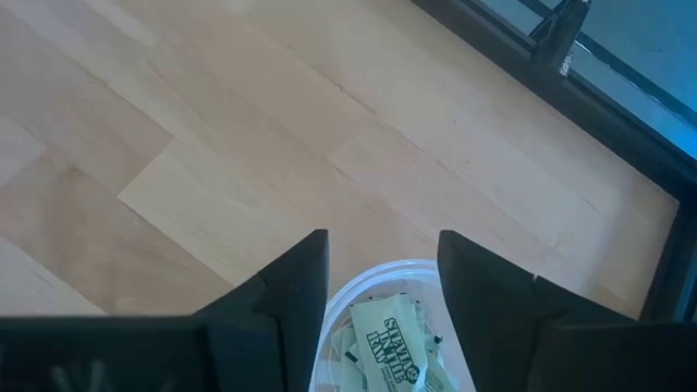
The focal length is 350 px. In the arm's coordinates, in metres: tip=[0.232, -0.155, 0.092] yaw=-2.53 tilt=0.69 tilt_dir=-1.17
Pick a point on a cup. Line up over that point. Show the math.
Cup: pixel (340, 303)
Where the gripper would land: (350, 274)
Gap right in the image ~ -0.004 m
Gap up in the image ~ -0.012 m
Image right, in the arm's axes = (cos(yaw), sin(yaw)) = (cos(-2.53), sin(-2.53)) = (-0.819, -0.574)
Image up, in the arm's axes = (-sin(yaw), cos(yaw)) = (0.574, -0.819)
Move = gap right * image right + gap up * image up = -0.004 * (-0.819, -0.574) + (-0.012) * (0.574, -0.819) = (-0.004, 0.012) m
Goal = tip + move = (0.232, -0.155) + (-0.004, 0.012) = (0.228, -0.143) m
Length of the move = sqrt((-0.004)**2 + 0.012**2) = 0.013 m
Lined up already (within 0.02 m)? 0.013 < 0.02, so yes
